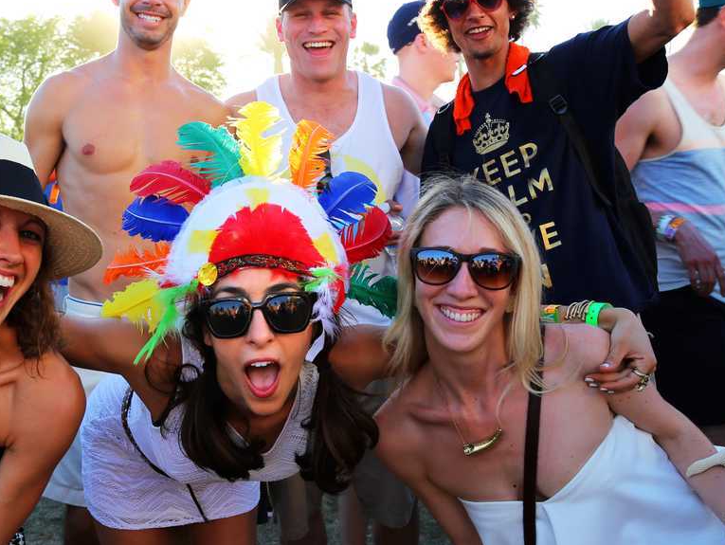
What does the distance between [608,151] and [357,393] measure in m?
1.26

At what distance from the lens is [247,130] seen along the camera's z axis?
250 centimetres

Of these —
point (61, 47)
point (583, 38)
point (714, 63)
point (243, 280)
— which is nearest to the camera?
point (243, 280)

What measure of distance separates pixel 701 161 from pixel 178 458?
249 centimetres

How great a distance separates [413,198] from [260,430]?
5.32 feet

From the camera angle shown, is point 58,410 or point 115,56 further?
point 115,56

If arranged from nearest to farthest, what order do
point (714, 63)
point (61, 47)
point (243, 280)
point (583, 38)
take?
point (243, 280) < point (583, 38) < point (714, 63) < point (61, 47)

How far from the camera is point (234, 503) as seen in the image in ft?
8.65

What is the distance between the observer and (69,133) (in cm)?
355

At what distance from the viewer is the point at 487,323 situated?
233cm

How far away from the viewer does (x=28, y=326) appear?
232cm

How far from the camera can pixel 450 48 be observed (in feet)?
11.6

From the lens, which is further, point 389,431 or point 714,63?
point 714,63

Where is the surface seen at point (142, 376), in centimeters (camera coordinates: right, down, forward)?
(-68, 32, 241)

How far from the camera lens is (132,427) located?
100 inches

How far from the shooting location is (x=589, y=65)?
291cm

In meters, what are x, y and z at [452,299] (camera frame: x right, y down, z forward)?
(0.26, 0.08, 2.31)

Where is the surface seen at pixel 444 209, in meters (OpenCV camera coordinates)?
(0.25, -0.19, 2.39)

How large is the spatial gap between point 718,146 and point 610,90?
92cm

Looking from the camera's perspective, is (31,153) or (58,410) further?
(31,153)

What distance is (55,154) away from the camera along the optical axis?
3636 millimetres

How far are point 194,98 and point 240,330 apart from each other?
1.90 m

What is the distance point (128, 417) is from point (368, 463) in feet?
3.75
